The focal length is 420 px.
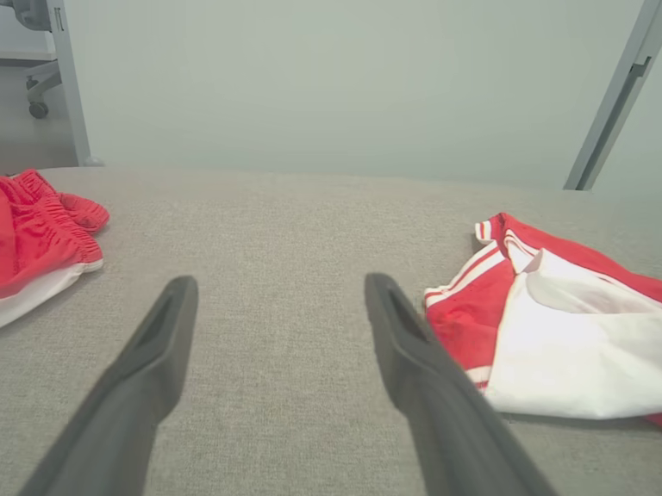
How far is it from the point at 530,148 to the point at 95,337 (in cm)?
85.8

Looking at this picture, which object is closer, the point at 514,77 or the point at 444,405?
the point at 444,405

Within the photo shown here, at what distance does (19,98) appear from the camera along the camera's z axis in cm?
193.8

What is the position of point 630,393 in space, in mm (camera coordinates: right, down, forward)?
(171, 84, 253)

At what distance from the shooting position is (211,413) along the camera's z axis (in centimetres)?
23.1

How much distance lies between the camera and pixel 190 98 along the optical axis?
0.763 metres

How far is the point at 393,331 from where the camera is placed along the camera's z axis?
87 mm

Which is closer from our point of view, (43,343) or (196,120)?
(43,343)

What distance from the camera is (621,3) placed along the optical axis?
74.3cm

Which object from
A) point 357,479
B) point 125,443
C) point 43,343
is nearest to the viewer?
point 125,443

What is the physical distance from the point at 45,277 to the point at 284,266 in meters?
0.172

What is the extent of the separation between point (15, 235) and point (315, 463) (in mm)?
257

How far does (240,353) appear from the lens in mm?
265

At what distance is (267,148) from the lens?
2.719 ft

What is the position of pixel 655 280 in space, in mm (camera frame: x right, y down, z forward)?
(271, 27, 374)

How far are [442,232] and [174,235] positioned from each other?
0.818 feet

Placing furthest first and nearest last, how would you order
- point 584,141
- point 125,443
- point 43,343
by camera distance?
point 584,141 → point 43,343 → point 125,443

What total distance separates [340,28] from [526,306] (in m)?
0.605

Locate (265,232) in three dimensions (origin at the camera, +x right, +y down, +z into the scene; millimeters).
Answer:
(-60, -14, 383)

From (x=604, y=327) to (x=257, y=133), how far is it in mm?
672

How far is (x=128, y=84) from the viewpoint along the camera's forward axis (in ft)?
2.431

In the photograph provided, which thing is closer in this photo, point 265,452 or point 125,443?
point 125,443

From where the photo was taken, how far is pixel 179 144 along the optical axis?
81.0cm
